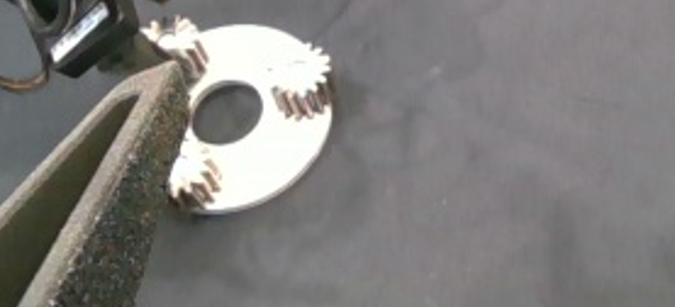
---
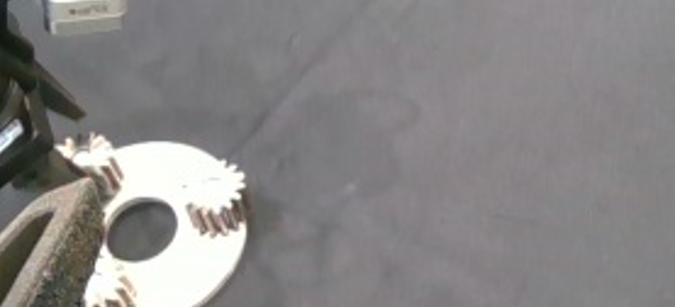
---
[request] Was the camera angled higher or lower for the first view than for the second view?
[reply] lower
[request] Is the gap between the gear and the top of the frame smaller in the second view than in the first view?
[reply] no
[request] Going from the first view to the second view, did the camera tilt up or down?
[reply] up
